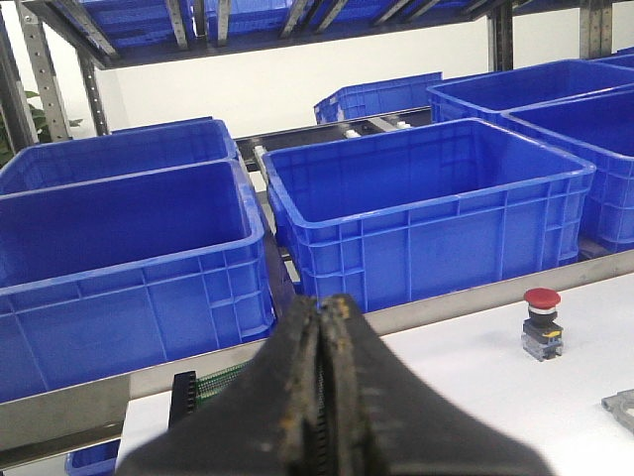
How far off is the point at (5, 400) from whoever took this picture, in cm? Answer in JSON. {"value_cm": 57}
Next, the distance between the point at (5, 400) and the point at (52, 361). [cm] Answer in JSON. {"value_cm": 8}
How far are the point at (86, 60) and the point at (534, 343) from each other, in cm? Answer in JSON. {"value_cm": 207}
